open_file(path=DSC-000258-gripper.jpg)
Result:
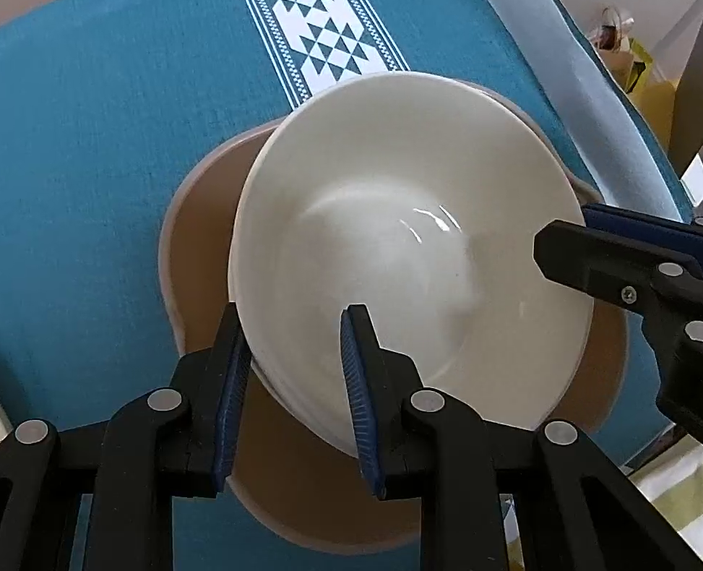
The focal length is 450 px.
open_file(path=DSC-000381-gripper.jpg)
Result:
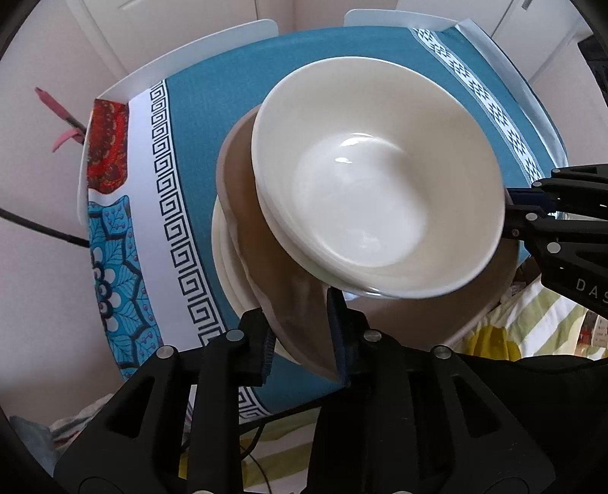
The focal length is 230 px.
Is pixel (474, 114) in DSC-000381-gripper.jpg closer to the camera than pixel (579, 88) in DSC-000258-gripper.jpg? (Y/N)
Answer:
N
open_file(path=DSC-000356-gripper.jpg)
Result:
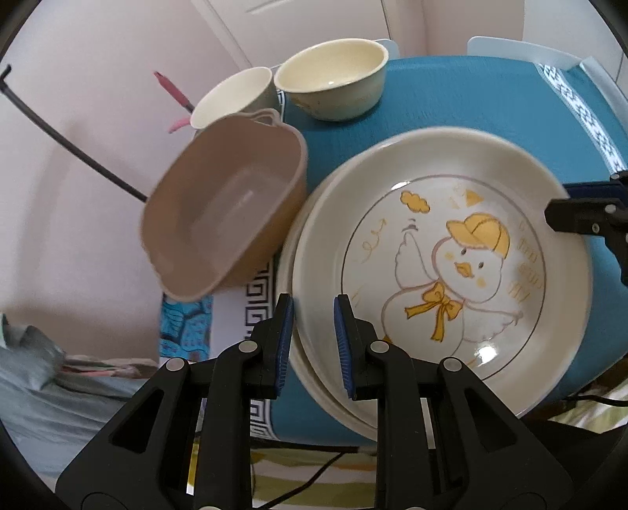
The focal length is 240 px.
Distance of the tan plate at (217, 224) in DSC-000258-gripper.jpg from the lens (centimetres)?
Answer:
Roughly 14.6 cm
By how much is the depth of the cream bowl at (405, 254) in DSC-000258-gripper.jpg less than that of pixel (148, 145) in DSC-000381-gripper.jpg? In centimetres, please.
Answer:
5.9 cm
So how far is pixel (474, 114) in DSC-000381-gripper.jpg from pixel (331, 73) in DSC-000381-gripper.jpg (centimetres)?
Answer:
Roughly 30.3 cm
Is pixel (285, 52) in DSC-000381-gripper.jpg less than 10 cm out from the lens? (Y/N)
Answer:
N
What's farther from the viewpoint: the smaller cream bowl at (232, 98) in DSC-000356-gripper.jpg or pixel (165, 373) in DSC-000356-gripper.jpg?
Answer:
The smaller cream bowl at (232, 98) in DSC-000356-gripper.jpg
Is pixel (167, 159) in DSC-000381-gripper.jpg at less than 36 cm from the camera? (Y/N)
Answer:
Y
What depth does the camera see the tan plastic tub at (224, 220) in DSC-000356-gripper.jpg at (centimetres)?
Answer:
Roughly 24.5 cm
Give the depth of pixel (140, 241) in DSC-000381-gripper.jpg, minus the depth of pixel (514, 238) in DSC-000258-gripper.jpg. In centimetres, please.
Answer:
3.7 cm
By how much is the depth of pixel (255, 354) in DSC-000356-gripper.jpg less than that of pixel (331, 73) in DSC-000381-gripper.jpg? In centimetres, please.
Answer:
2.4 cm
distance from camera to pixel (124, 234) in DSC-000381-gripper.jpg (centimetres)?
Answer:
Roughly 18.5 cm
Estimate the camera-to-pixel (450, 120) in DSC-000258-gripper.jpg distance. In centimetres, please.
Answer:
Roughly 13.4 cm
